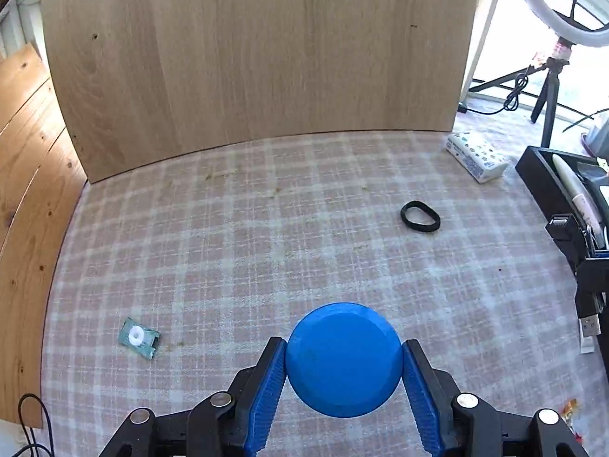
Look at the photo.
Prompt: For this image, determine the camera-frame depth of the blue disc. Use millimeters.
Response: The z-distance from the camera to the blue disc is 108 millimetres.

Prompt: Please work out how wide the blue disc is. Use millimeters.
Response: To fit around the blue disc, the fingers should spread 47 millimetres.

